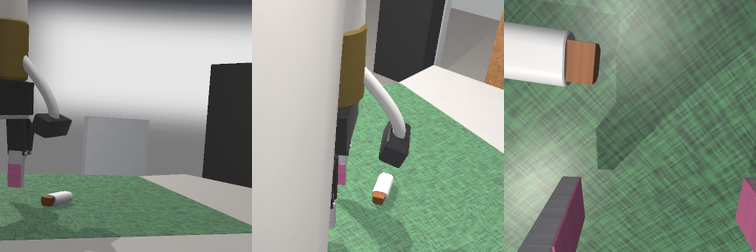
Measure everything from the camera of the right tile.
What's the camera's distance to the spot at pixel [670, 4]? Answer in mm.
88 mm from the camera.

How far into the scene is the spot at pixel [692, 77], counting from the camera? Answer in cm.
Maybe 9.7 cm.

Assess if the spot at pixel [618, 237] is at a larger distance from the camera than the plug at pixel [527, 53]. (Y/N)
Y.

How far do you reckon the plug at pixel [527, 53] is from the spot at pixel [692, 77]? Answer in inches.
roughly 2.6 in

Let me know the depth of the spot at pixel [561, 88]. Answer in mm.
Roughly 100 mm from the viewpoint.

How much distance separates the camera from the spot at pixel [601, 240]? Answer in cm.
Approximately 13.0 cm.

